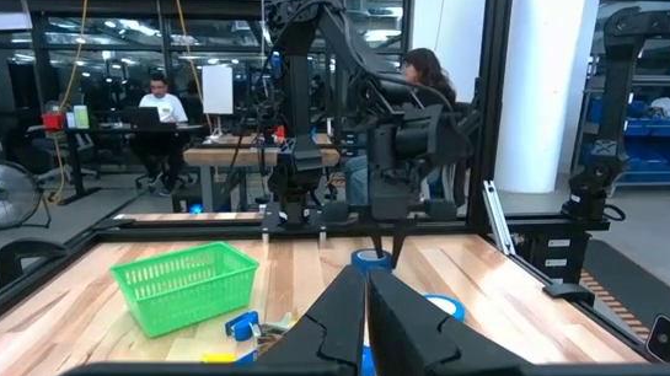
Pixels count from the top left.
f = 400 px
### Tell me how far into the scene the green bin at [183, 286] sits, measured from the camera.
That's 43.9 cm.

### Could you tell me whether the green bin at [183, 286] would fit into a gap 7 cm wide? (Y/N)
N

